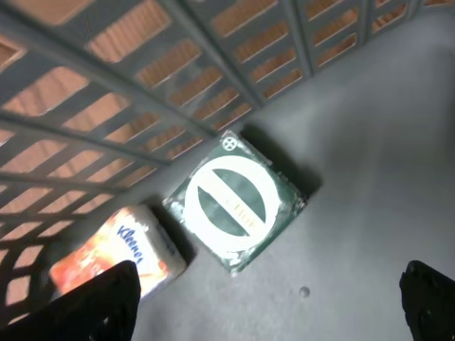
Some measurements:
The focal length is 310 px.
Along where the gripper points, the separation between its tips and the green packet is 83 mm.
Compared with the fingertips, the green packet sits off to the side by 17 mm left.
